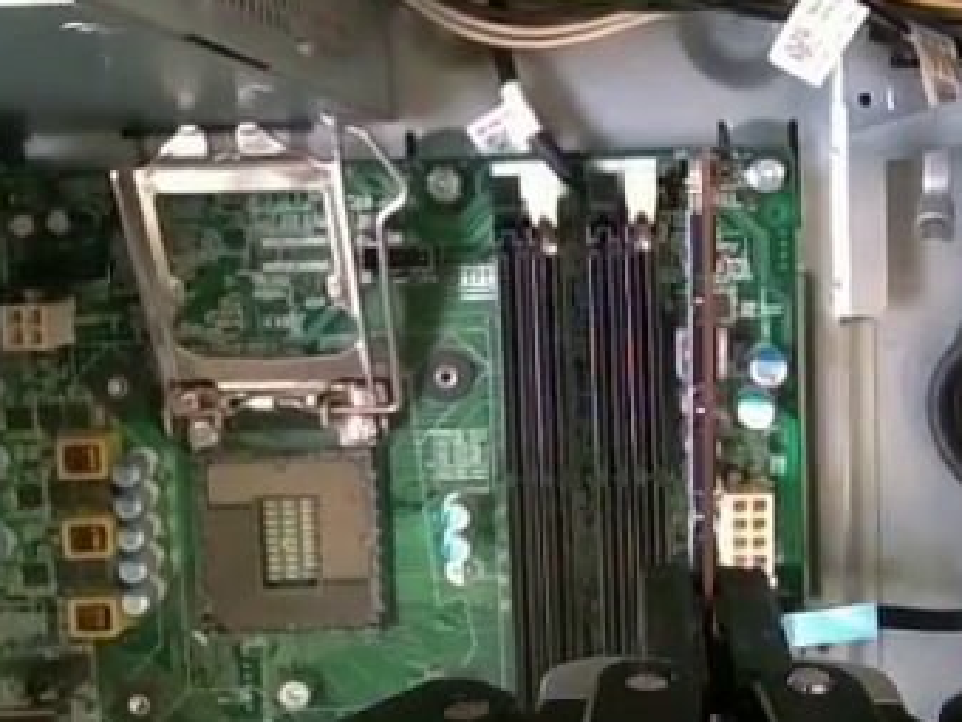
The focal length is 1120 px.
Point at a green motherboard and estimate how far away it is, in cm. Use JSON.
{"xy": [106, 607], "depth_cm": 25.1}
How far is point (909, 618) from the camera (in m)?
0.258
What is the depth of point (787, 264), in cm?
25.5
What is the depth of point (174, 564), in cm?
25.8
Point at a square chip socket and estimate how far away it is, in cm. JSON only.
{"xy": [290, 522], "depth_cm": 25.7}
